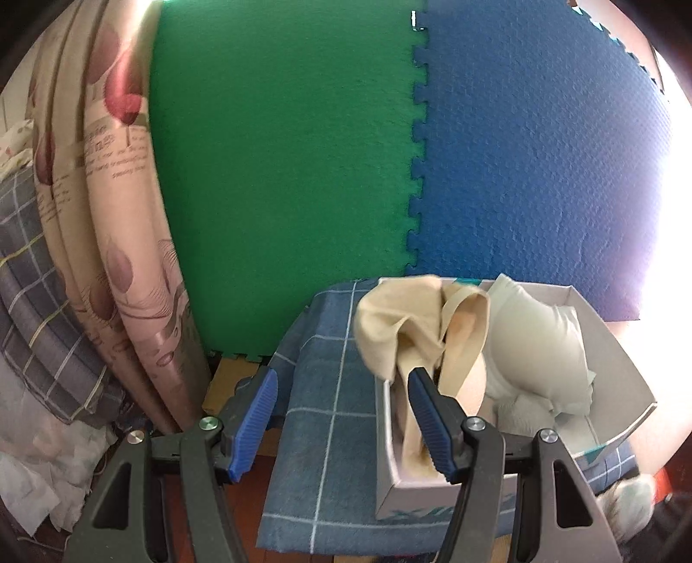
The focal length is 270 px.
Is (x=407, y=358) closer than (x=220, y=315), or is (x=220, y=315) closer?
(x=407, y=358)

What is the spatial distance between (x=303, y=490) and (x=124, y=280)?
0.385 m

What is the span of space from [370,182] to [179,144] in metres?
0.415

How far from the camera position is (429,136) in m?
0.398

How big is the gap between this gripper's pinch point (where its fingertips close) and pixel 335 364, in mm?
214

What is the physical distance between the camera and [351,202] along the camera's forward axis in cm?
48.8

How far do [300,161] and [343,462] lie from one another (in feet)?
1.569

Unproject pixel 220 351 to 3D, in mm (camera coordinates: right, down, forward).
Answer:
(-347, 151, 701)

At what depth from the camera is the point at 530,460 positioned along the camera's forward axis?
5.7cm

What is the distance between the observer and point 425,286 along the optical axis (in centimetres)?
21.0

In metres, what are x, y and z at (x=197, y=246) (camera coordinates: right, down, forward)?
(-0.334, -0.122, 0.547)

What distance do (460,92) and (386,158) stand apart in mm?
200

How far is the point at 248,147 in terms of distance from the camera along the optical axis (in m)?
0.431

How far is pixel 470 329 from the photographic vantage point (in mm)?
165

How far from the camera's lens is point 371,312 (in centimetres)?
19.6

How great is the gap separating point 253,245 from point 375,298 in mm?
415

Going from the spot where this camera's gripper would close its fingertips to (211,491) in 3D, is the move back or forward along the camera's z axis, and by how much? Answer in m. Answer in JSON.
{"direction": "back", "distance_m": 0.084}

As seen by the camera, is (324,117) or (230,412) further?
(324,117)

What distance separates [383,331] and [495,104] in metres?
0.483

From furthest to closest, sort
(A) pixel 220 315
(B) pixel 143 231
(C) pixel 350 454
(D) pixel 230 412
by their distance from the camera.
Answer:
(A) pixel 220 315, (B) pixel 143 231, (C) pixel 350 454, (D) pixel 230 412

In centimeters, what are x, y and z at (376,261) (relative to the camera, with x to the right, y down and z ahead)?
(7.3, -7.8, 55.3)

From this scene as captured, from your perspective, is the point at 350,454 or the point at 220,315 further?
the point at 220,315

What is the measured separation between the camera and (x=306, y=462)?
0.225 metres

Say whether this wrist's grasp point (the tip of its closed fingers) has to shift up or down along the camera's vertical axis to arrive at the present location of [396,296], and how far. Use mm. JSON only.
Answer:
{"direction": "up", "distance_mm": 37}

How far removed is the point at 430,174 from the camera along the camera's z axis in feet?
1.449

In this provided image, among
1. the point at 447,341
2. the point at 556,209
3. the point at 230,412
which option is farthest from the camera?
the point at 556,209

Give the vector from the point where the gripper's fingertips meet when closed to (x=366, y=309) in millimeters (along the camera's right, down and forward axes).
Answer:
(19, -27, 68)
